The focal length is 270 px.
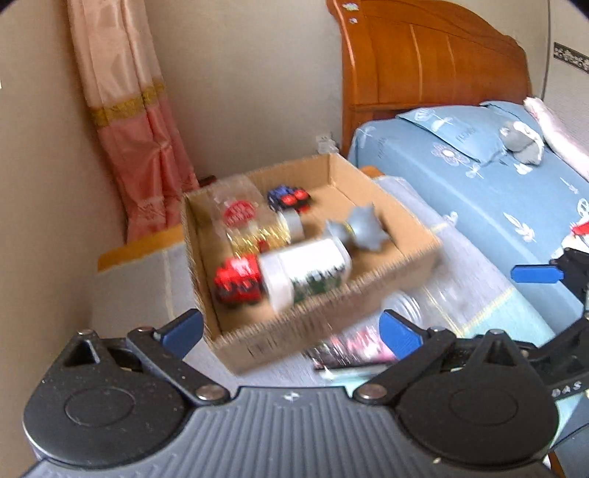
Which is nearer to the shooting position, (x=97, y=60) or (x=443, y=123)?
(x=97, y=60)

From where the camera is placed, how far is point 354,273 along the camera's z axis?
31.9 cm

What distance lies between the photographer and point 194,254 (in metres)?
0.295

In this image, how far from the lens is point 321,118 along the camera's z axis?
113.9 cm

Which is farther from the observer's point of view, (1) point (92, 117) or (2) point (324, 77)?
(2) point (324, 77)

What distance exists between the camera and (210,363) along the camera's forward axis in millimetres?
266

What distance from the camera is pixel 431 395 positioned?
5.4cm

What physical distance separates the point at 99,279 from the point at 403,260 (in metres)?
0.424

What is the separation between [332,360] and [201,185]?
3.228 ft

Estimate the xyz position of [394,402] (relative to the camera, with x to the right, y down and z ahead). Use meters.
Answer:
(0.026, 0.039, 0.058)

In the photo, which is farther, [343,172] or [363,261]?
[343,172]

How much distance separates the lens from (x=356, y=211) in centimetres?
33.0

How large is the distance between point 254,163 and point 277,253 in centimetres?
98.6

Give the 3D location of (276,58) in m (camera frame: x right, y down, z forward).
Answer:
(-0.060, -0.740, 0.893)

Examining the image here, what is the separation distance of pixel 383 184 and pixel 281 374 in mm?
376

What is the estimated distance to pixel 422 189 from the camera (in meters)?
0.771

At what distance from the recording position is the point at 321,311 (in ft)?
0.764

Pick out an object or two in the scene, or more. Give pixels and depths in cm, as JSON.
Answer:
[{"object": "orange wooden headboard", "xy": [434, 59], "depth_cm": 92.3}, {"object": "red round label", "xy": [239, 213], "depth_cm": 35.3}, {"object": "red toy block", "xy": [239, 281], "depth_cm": 28.6}]
